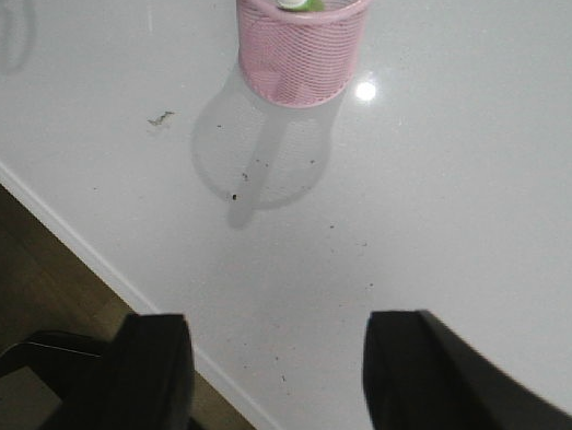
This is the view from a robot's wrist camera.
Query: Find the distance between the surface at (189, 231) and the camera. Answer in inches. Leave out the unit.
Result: 13.4
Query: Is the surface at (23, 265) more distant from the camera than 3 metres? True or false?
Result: False.
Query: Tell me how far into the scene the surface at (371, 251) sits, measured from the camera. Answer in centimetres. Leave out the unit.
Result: 34.0
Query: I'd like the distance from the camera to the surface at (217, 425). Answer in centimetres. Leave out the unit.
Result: 103.0
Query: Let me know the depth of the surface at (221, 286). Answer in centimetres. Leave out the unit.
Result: 32.9
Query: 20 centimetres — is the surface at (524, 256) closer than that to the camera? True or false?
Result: False.
